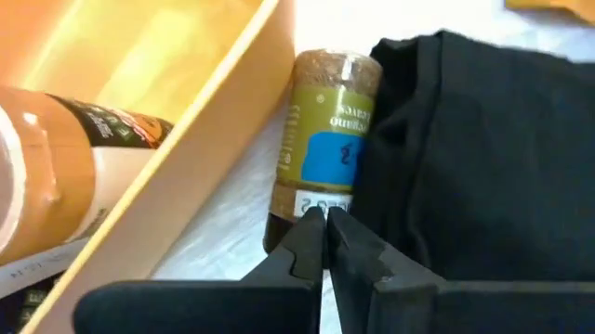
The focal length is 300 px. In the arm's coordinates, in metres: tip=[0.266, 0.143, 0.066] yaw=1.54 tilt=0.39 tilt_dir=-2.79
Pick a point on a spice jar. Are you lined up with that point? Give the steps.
Spice jar: pixel (336, 75)
Where the gripper would land: (335, 202)
Error right in the image ≈ 0.003 m
Error up in the image ≈ 0.064 m
Image right, in the arm's axes = (cos(yaw), sin(yaw)) = (cos(1.54), sin(1.54)) = (0.031, 1.000)
Image up, in the arm's axes = (-sin(yaw), cos(yaw)) = (-1.000, 0.031)
Move = error right × image right + error up × image up = 0.003 × (0.031, 1.000) + 0.064 × (-1.000, 0.031) = (-0.064, 0.005) m
New position = tip + move = (0.266, 0.143) + (-0.064, 0.005) = (0.202, 0.148) m
Length of the move = √((-0.064)² + 0.005²) = 0.064 m
Lined up (within 0.02 m)? 0.064 ≥ 0.02, so no
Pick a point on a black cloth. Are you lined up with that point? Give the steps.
Black cloth: pixel (474, 188)
Where the gripper would land: (335, 202)
Error right in the image ≈ 0.057 m
Error up in the image ≈ 0.012 m
Image right, in the arm's axes = (cos(yaw), sin(yaw)) = (cos(1.54), sin(1.54)) = (0.031, 1.000)
Image up, in the arm's axes = (-sin(yaw), cos(yaw)) = (-1.000, 0.031)
Move = error right × image right + error up × image up = 0.057 × (0.031, 1.000) + 0.012 × (-1.000, 0.031) = (-0.010, 0.057) m
New position = tip + move = (0.266, 0.143) + (-0.010, 0.057) = (0.256, 0.200) m
Length of the move = √((-0.010)² + 0.057²) = 0.058 m
Lined up (within 0.02 m)? 0.058 ≥ 0.02, so no
